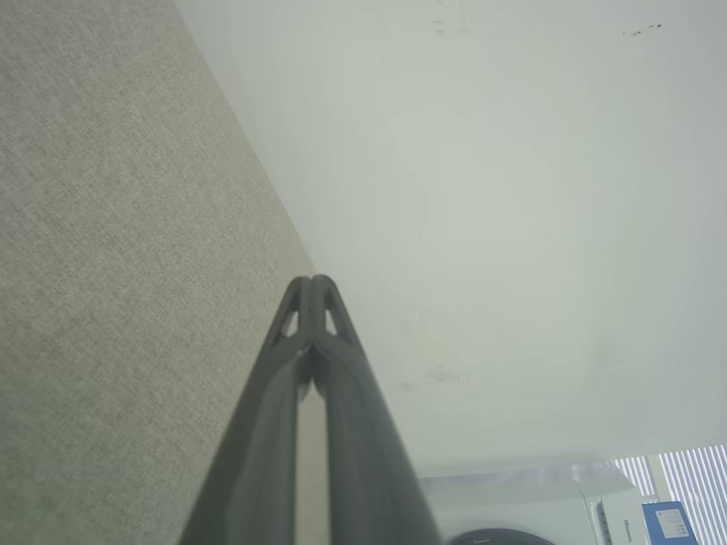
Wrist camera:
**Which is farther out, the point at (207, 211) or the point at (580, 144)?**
The point at (580, 144), it's more distant.

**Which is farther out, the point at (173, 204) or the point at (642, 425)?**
The point at (642, 425), it's more distant.

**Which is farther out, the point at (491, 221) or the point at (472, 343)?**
The point at (472, 343), it's more distant.

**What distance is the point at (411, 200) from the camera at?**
I'd estimate 64.4 centimeters.

